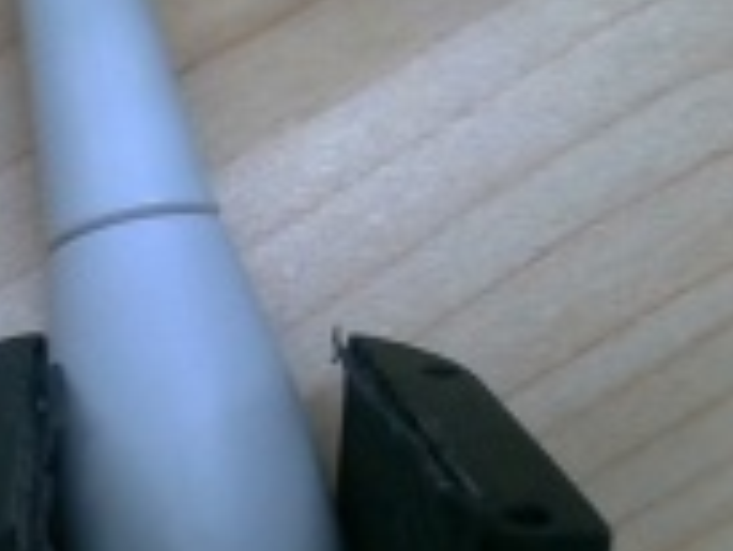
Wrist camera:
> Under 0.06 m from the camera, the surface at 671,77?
nope
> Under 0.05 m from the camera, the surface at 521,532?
nope
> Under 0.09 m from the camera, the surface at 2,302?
nope
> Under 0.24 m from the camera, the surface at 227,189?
yep
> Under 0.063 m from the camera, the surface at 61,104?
nope
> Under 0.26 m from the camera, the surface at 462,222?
yep
